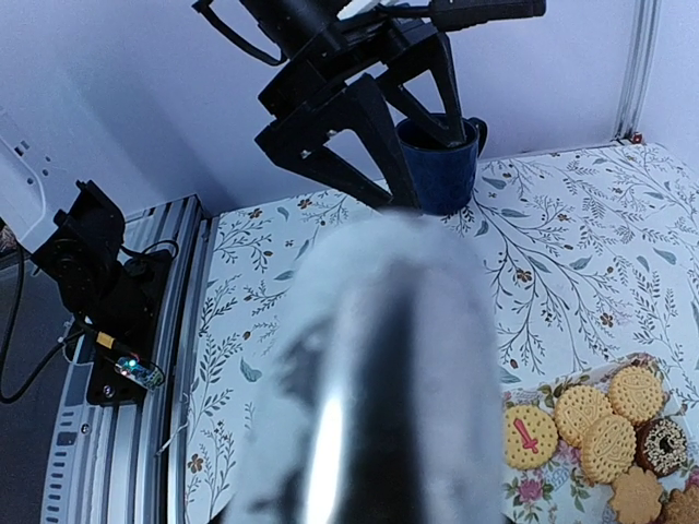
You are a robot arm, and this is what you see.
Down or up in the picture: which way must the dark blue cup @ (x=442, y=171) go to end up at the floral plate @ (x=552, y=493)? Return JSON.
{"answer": "down"}

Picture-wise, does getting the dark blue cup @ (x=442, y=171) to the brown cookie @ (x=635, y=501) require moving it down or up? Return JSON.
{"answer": "down"}

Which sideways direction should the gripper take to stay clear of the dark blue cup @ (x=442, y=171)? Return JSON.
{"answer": "left"}

